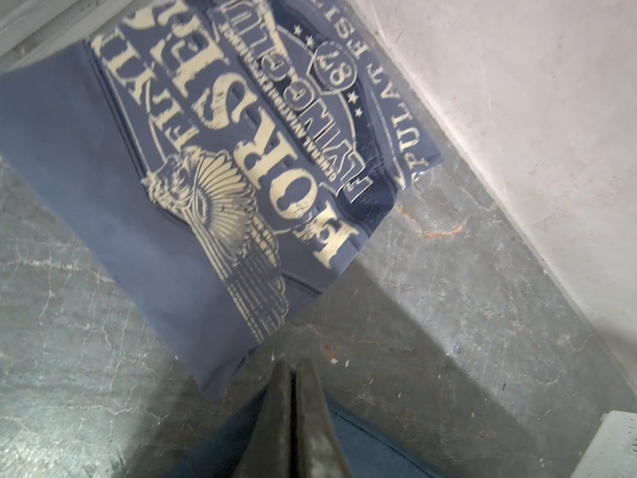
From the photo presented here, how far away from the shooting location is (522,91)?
0.28 meters

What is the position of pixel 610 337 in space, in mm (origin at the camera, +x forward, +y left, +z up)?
(499, -484, -154)

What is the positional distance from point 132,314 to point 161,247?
5.2 cm

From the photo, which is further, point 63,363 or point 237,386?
point 237,386

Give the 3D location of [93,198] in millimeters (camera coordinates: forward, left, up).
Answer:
(143, 131, 22)

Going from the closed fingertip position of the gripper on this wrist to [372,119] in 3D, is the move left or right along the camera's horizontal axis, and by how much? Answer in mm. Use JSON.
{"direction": "right", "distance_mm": 53}

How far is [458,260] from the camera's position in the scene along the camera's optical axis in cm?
33.3

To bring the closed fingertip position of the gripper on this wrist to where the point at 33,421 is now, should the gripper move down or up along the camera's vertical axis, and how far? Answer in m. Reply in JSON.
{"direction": "down", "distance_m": 0.052}

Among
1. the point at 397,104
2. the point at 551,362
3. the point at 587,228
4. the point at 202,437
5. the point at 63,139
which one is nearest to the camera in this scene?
the point at 63,139

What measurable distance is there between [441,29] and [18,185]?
1.203 ft

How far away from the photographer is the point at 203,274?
170mm

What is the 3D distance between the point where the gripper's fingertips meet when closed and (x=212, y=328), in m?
0.10

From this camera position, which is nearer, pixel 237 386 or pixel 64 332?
pixel 64 332

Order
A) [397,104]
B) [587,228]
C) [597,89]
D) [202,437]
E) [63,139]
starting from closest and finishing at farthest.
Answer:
[63,139], [202,437], [397,104], [597,89], [587,228]

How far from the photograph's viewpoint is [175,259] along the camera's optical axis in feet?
0.54

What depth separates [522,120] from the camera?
0.30 m

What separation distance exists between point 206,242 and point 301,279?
0.231 feet

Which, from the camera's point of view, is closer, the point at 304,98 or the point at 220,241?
the point at 220,241

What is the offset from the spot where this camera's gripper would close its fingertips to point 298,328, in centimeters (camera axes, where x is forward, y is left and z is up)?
(13.6, 0.8, -2.2)

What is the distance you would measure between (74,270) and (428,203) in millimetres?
325

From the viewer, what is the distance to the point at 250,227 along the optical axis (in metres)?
0.18

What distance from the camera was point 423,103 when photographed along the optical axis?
0.32m

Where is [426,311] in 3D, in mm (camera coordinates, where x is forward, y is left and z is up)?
(303, -115, -72)

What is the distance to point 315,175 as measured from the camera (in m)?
0.20

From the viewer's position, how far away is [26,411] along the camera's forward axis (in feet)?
0.47

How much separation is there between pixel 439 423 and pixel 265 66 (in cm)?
36.2

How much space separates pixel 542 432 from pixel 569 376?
99mm
